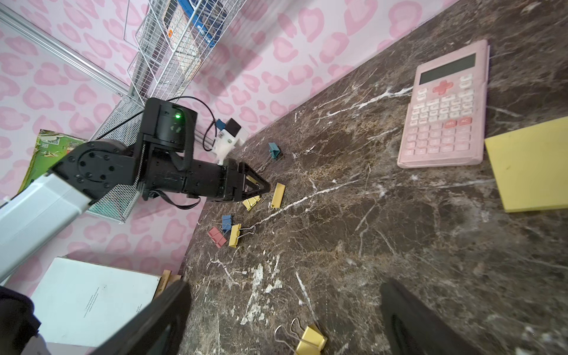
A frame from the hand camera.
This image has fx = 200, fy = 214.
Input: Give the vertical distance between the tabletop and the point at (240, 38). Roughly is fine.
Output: Its height is 21 centimeters.
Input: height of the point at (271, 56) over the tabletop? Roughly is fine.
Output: It's 13 centimeters up.
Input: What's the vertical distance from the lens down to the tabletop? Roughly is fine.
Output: It's 26 centimeters up.
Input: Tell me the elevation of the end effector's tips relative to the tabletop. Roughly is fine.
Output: I'd estimate 19 centimeters.
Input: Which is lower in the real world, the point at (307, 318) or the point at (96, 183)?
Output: The point at (307, 318) is lower.
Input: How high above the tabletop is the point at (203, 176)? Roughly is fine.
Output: It's 18 centimeters up.
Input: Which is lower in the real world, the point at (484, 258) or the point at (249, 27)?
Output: It's the point at (484, 258).
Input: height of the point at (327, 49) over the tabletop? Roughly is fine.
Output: Its height is 5 centimeters.
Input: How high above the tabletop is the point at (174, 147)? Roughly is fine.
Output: It's 23 centimeters up.
